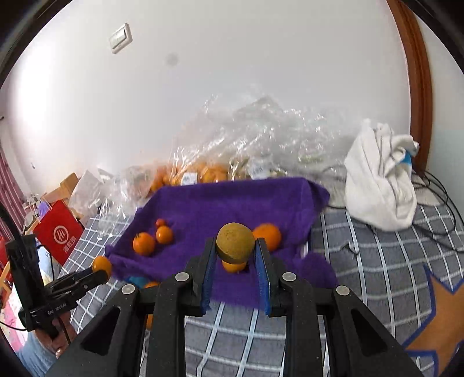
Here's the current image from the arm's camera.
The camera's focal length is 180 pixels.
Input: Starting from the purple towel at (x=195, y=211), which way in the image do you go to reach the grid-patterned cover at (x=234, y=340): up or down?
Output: down
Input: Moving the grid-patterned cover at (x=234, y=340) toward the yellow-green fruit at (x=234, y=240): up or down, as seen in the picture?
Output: up
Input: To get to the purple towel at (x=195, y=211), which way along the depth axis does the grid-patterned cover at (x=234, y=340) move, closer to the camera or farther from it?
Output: farther
